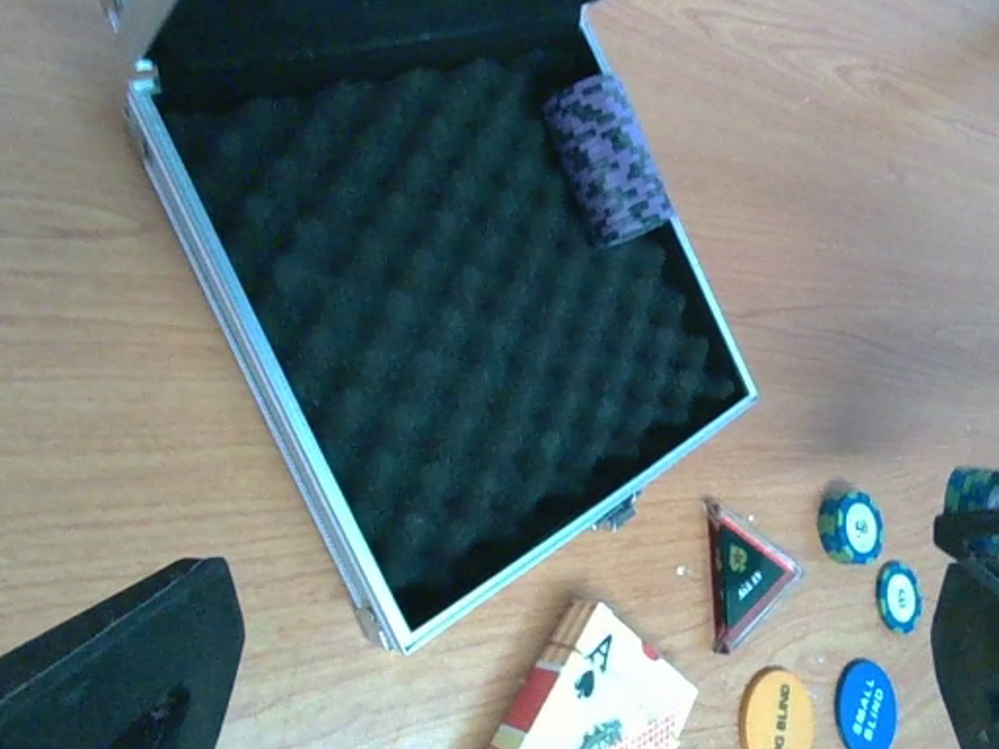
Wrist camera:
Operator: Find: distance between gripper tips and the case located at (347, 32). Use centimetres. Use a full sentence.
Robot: The distance separating the case located at (347, 32) from the fingertips is 24.0 centimetres.
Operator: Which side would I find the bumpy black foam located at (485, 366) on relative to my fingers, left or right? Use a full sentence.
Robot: The bumpy black foam located at (485, 366) is positioned to the gripper's left.
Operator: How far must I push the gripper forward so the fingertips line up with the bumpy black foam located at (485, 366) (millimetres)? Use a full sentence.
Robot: In the gripper's forward direction, the gap from the tips to the bumpy black foam located at (485, 366) measures 199 millimetres.
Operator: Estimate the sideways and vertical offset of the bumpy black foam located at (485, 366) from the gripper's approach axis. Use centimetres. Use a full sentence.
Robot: Move the gripper 4.0 centimetres to the left and 7.0 centimetres down.
